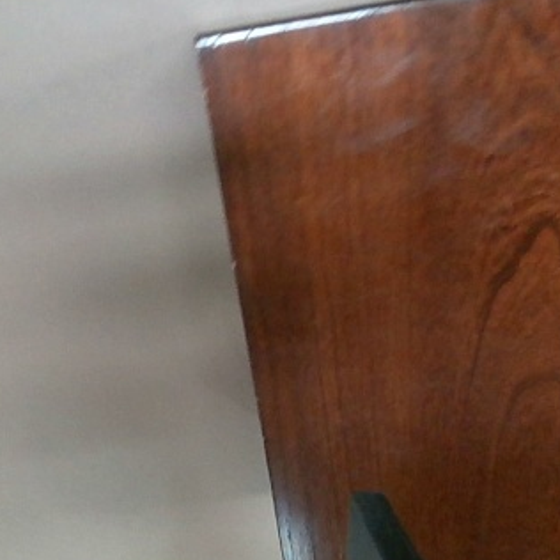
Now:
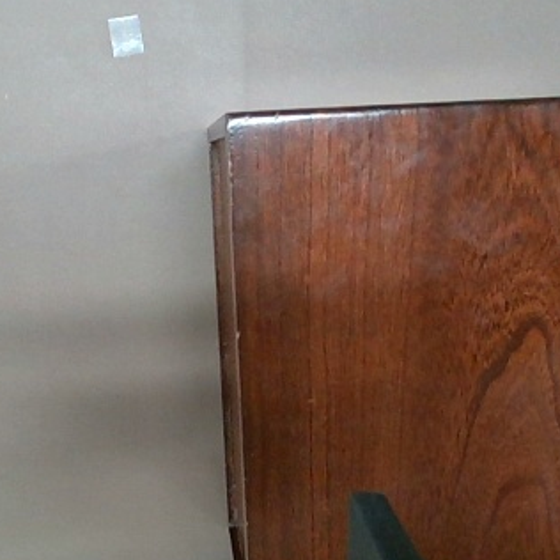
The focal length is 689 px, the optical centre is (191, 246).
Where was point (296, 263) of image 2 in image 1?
[287, 186]
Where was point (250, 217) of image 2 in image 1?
[232, 145]
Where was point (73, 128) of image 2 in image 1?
[58, 43]
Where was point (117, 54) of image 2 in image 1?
out of view
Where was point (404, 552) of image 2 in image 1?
on the gripper
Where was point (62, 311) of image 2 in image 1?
[76, 231]
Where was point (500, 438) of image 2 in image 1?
[513, 339]
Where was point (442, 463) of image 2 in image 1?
[453, 368]
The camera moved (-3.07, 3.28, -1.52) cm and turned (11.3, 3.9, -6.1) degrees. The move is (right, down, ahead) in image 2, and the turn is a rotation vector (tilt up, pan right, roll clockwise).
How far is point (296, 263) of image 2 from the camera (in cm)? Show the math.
Match in image 1: (287, 186)
Lens distortion: small
Without the rotation = (287, 186) rotated by (-11.3, -3.9, 6.1) degrees = (238, 330)
Disparity in y = 330 − 263 = 67 px
Pixels from centre = 330 − 246 = 84 px
Depth = (focal length × move down − pixels from centre × move ahead) ÷ disparity = (689 × 3.28 − 84 × (-1.52)) ÷ 67 = (2259.92 − (-127.68)) ÷ 67 = 2387.6 ÷ 67 = 35.6 cm
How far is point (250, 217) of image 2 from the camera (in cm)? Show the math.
Match in image 1: (232, 145)
Lens distortion: small
Without the rotation = (232, 145) rotated by (-11.3, -3.9, 6.1) degrees = (188, 284)
Disparity in y = 284 − 217 = 67 px
Pixels from centre = 284 − 246 = 38 px
Depth = (focal length × move down − pixels from centre × move ahead) ÷ disparity = (689 × 3.28 − 38 × (-1.52)) ÷ 67 = (2259.92 − (-57.76)) ÷ 67 = 2317.68 ÷ 67 = 34.6 cm
